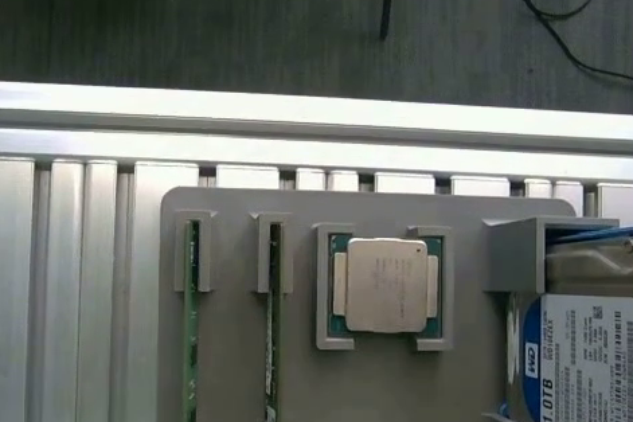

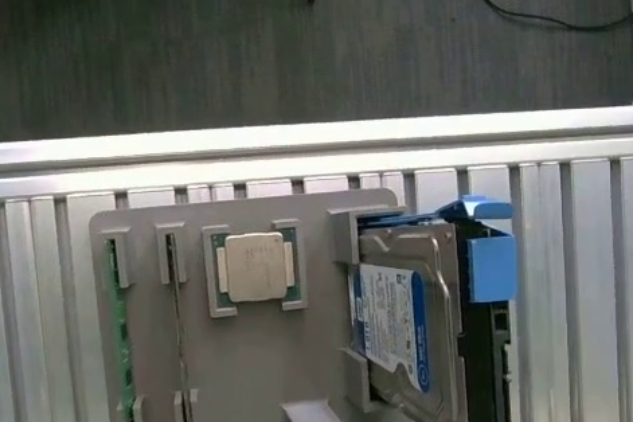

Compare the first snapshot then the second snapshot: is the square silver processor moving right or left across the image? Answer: left
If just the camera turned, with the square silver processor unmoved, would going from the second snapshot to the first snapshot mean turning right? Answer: no
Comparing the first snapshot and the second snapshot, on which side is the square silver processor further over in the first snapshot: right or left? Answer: right
